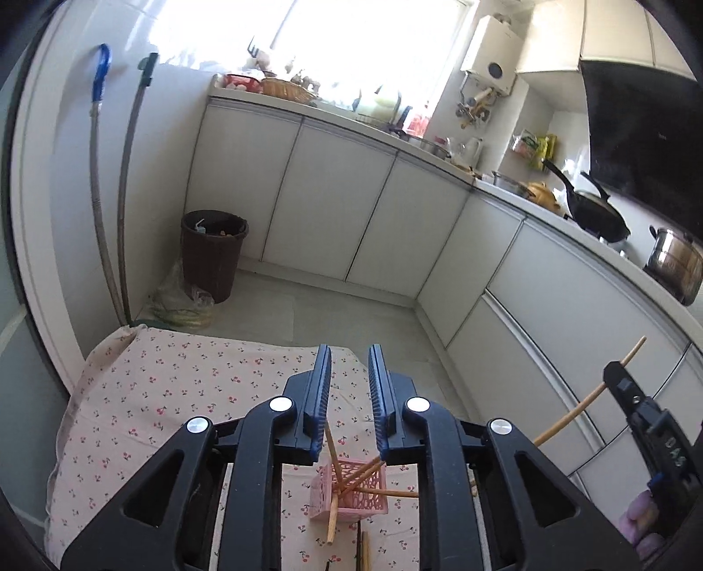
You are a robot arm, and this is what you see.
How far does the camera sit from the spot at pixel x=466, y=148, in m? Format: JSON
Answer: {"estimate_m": 1.39}
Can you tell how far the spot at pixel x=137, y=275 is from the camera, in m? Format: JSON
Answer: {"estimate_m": 0.66}
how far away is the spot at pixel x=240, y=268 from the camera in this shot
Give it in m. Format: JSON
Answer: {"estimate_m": 1.16}
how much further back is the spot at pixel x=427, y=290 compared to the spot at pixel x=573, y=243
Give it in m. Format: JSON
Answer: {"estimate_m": 0.73}
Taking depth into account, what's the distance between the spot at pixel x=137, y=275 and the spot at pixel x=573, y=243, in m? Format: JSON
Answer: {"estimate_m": 1.34}
